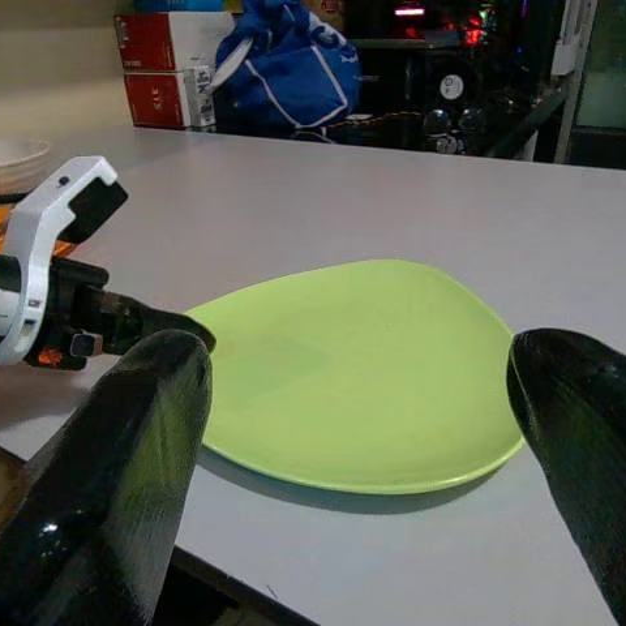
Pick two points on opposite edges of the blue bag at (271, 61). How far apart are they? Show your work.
Actual span ≈ 27.9 cm
Opposite edges: (216, 57), (359, 69)
Span in pixels = √((359 − 216)² + (69 − 57)²) = 144 px
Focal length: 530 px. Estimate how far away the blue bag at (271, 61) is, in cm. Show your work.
Distance from the camera = focal length × actual span ÷ span in pixels = 530 × 27.9 ÷ 144 = 102.7 cm
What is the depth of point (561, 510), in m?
0.086
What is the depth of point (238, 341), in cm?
32.9
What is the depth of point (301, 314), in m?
0.353
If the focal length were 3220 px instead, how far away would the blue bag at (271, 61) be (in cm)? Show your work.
Distance from the camera = focal length × actual span ÷ span in pixels = 3220 × 27.9 ÷ 144 = 623.9 cm
